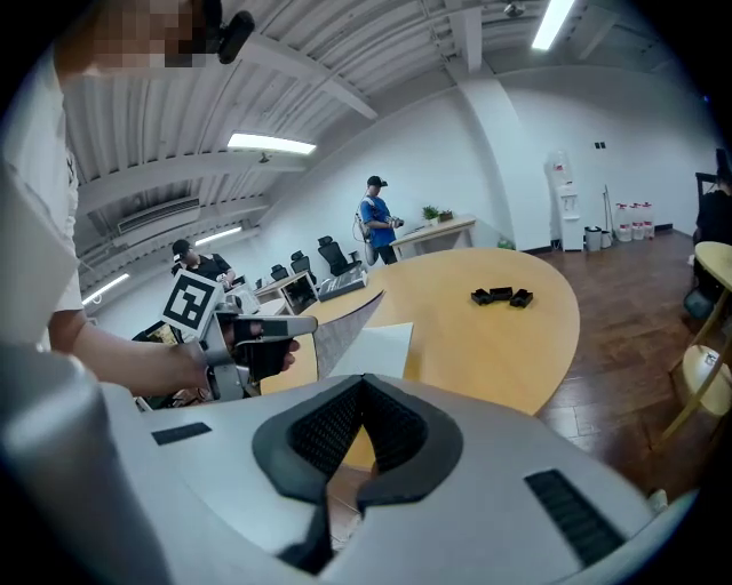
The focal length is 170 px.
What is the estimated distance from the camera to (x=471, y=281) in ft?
1.558

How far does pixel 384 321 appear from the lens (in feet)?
1.536

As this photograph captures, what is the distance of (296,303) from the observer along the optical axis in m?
4.206

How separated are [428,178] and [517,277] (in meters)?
2.585

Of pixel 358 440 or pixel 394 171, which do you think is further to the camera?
pixel 394 171

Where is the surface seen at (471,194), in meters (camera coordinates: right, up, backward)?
(1.595, 1.394, -2.095)

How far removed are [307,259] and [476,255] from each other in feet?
11.923

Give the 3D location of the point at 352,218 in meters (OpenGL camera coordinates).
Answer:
(-0.195, 1.389, -3.223)

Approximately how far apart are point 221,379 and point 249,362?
0.052 meters

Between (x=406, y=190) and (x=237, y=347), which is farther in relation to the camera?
(x=406, y=190)

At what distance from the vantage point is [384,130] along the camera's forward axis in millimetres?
2157

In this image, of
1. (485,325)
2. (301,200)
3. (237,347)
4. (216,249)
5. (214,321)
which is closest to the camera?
(214,321)

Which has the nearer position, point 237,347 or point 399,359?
point 237,347

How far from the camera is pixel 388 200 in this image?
274.3 centimetres

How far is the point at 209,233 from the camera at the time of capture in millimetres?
3817

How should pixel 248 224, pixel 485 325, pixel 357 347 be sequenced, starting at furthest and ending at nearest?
pixel 248 224
pixel 357 347
pixel 485 325

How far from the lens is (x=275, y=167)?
7.979ft

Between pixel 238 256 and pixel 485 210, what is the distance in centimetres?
608.4

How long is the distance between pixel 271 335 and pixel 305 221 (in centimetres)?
410.6

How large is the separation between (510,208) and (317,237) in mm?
3657

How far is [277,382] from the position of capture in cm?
38.4

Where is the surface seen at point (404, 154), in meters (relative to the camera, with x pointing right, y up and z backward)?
(0.645, 2.105, -2.247)

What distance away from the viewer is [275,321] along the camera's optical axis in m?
0.194
